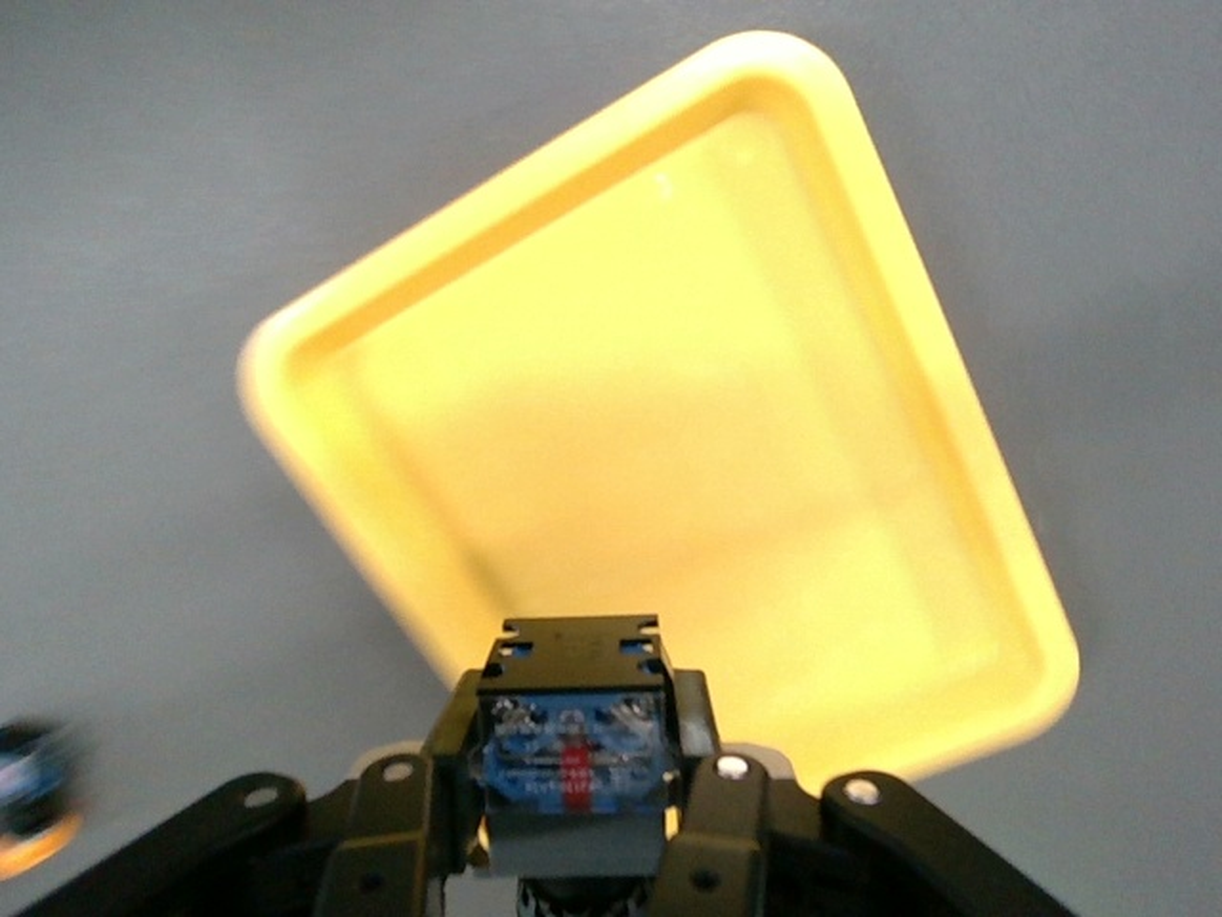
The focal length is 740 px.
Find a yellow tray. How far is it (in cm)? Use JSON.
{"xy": [655, 377], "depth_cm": 32.7}
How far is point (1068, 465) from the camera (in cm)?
33.3
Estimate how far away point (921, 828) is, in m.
0.101
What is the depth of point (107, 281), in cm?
32.8
